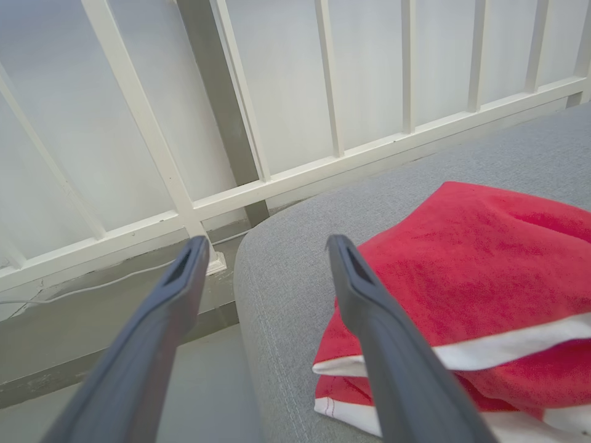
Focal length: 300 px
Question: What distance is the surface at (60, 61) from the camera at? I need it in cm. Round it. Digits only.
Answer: 64

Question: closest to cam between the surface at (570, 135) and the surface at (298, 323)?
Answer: surface at (298, 323)

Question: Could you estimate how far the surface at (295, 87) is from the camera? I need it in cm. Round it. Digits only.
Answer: 86

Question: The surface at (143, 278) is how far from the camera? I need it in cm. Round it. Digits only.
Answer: 79

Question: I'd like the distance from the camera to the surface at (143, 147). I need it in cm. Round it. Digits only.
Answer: 80

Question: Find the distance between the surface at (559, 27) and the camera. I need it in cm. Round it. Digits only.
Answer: 82

